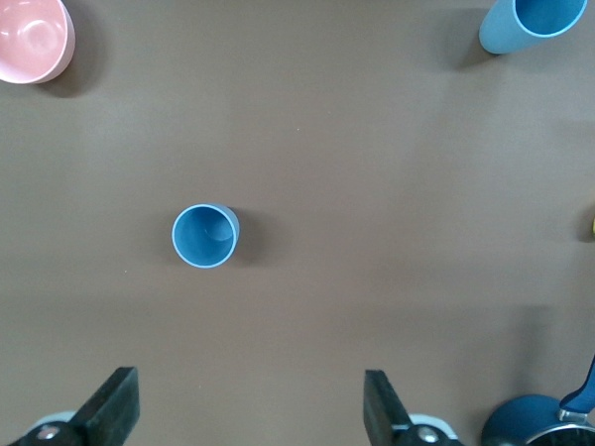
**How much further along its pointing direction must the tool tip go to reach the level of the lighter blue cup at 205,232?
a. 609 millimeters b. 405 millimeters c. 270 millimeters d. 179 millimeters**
b

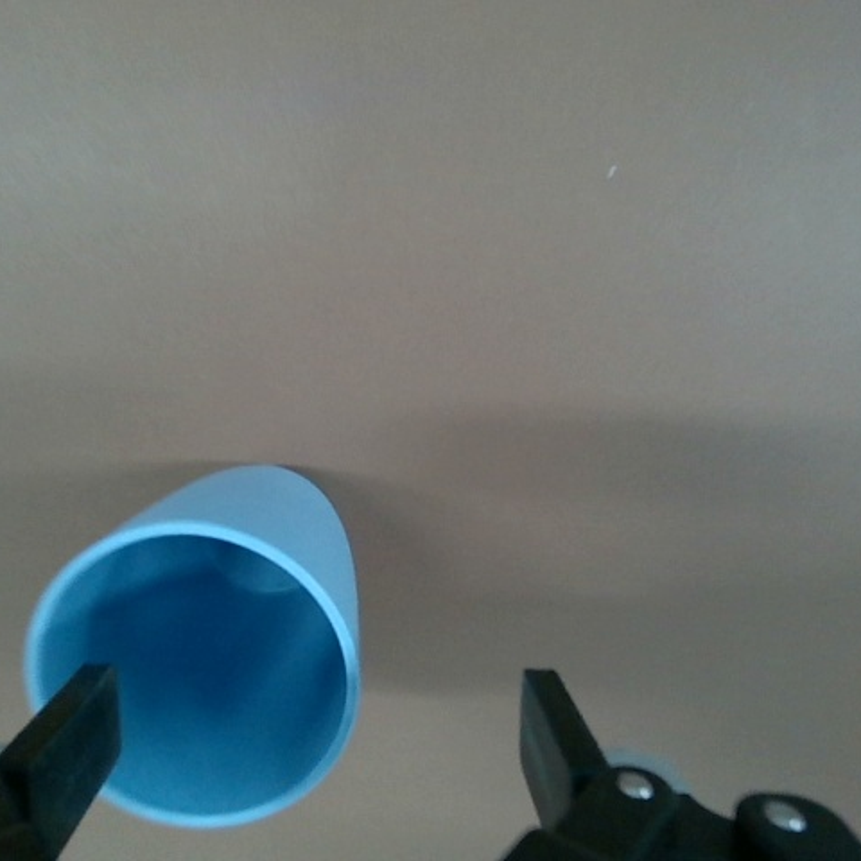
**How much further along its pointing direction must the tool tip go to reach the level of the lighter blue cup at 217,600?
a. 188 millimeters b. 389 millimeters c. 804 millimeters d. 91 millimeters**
d

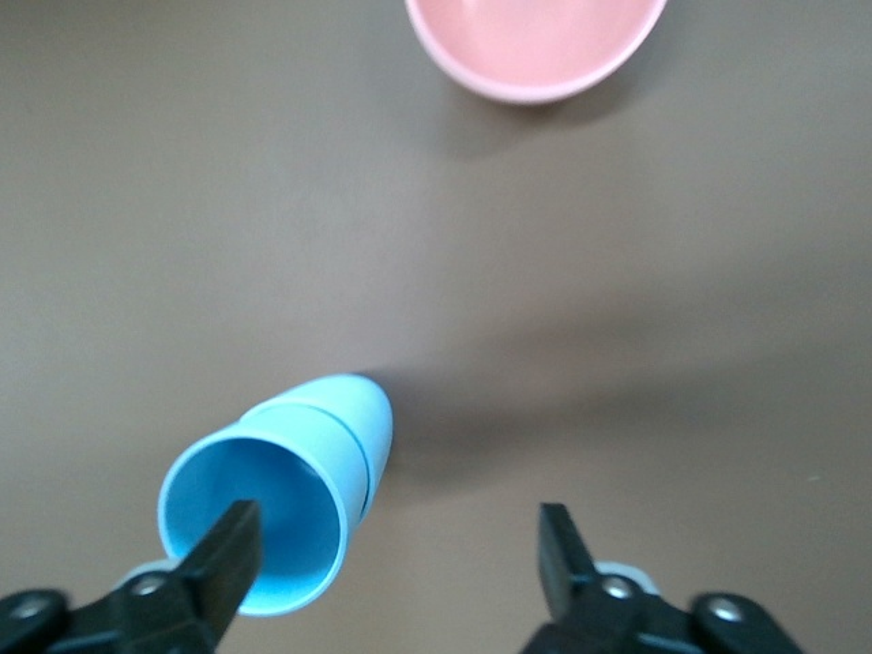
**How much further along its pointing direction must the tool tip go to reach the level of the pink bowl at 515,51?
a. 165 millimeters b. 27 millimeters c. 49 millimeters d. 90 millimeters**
a

